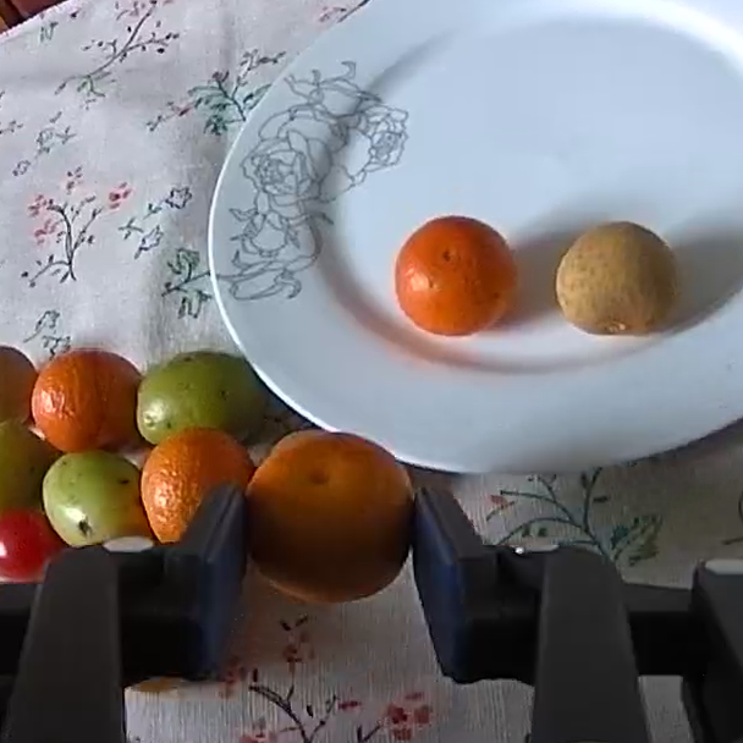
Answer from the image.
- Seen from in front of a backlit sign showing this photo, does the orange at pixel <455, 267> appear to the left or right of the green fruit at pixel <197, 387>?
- right
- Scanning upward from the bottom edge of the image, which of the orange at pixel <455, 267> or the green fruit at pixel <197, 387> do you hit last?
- the orange
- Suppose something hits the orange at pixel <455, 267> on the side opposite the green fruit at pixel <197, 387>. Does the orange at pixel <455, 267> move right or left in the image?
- left
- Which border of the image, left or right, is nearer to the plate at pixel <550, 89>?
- right
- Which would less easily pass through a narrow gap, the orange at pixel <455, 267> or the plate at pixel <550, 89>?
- the plate
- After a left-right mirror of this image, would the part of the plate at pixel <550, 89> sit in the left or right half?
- left
